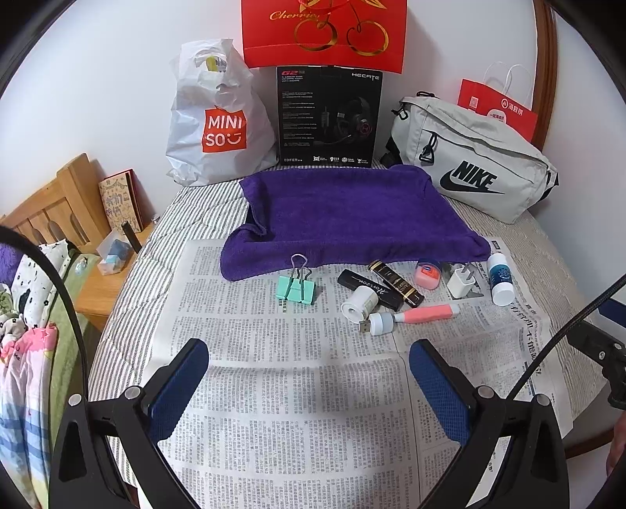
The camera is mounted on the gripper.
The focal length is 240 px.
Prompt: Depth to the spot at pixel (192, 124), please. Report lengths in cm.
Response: Approximately 35.9 cm

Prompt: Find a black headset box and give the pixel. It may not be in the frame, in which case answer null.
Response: (330, 117)

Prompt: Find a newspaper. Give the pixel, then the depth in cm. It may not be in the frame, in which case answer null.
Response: (273, 376), 20.8 cm

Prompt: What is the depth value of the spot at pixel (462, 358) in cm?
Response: Approximately 21.3 cm

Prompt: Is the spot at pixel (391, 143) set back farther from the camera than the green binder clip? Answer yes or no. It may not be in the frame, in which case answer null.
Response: Yes

